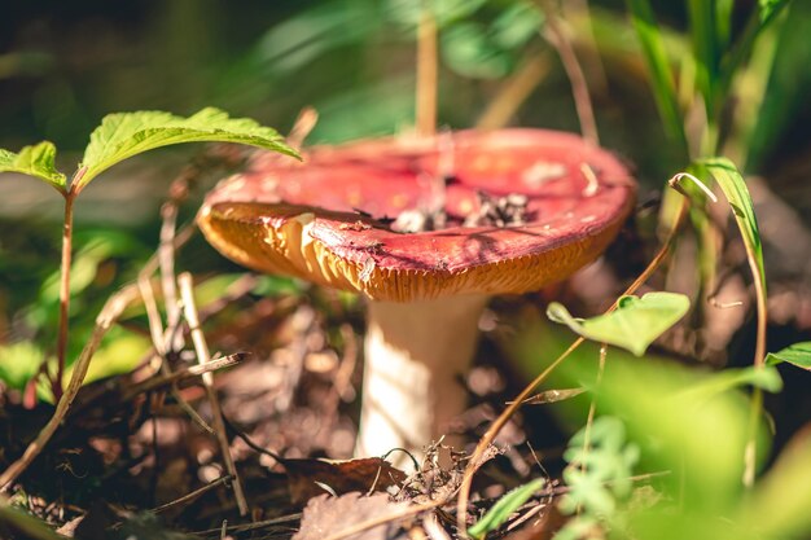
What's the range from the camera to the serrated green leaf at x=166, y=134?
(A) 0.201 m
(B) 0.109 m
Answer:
(A)
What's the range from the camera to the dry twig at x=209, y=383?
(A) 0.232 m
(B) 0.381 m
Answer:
(A)
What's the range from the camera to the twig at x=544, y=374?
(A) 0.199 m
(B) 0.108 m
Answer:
(A)
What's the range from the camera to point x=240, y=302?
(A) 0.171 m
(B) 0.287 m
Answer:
(B)
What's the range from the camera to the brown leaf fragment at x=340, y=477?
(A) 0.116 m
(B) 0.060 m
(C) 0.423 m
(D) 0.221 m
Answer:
(D)
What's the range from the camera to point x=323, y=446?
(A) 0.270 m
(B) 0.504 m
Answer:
(A)
